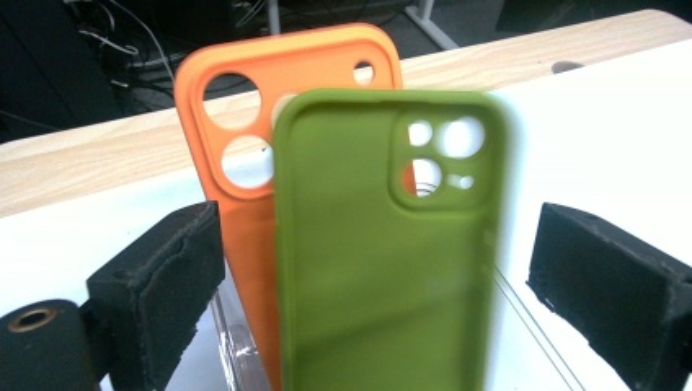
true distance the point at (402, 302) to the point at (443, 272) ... 0.017 metres
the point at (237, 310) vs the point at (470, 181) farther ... The point at (237, 310)
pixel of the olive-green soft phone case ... (382, 251)
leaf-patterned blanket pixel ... Can't see any leaf-patterned blanket
